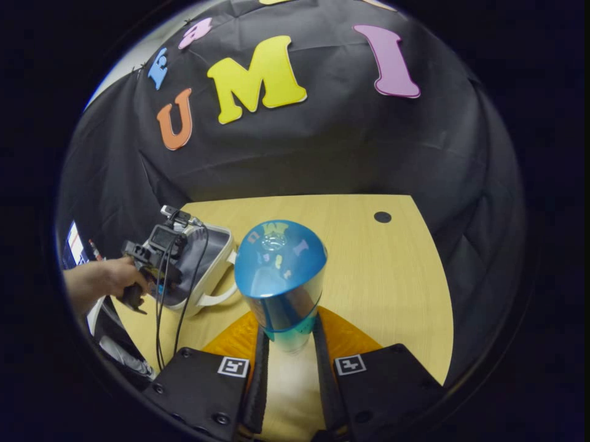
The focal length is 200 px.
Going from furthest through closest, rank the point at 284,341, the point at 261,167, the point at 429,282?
the point at 261,167
the point at 429,282
the point at 284,341

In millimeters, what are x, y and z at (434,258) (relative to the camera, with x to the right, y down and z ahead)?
(355, 96, 416)

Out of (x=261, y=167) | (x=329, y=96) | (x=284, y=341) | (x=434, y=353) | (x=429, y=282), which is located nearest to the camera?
(x=284, y=341)

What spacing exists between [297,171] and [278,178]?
87 mm

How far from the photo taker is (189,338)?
34.0 centimetres

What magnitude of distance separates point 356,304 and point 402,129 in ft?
2.036

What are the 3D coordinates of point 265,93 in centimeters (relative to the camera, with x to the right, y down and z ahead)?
(-9.6, -51.1, 57.0)

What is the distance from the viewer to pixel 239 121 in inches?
25.97

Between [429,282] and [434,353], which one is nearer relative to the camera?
[434,353]

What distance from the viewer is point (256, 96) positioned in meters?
0.585

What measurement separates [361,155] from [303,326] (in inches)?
26.82

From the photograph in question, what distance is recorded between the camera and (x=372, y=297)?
376 millimetres

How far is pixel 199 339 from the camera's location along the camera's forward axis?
1.111 feet

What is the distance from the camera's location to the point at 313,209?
0.698m

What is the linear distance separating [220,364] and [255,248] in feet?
0.202

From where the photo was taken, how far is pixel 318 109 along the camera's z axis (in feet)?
1.890

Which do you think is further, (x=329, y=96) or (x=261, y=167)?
(x=261, y=167)

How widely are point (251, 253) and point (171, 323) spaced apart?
50.8 centimetres

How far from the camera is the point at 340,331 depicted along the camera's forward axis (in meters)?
0.096

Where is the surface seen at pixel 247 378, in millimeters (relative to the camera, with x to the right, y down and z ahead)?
(-19, 72, 56)

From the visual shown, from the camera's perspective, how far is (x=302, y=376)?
254mm

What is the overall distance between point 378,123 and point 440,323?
661 mm

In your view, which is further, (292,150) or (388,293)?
(292,150)
